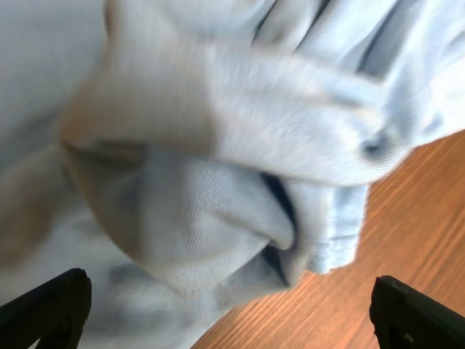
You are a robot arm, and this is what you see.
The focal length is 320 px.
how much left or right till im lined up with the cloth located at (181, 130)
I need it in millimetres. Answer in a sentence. The left-right offset of the cloth located at (181, 130) with respect to the end effector is 13 millimetres to the left.
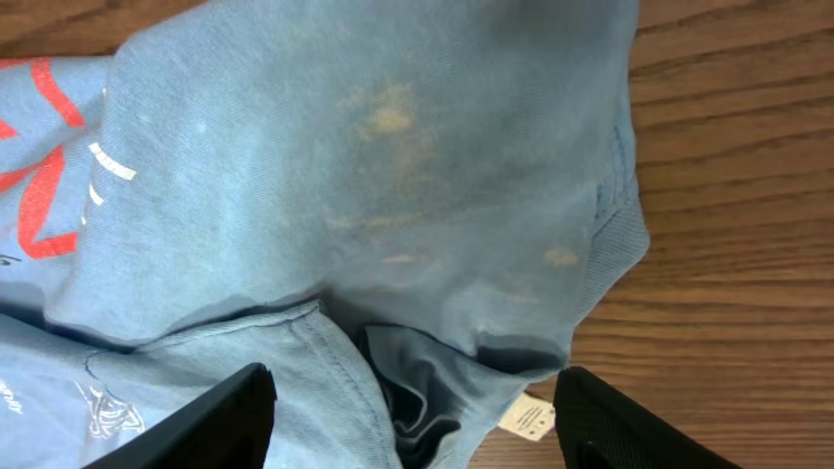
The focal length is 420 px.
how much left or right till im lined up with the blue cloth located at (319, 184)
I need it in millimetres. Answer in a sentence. The left-right offset of the blue cloth located at (319, 184) with respect to the end effector is 32 millimetres to the left.
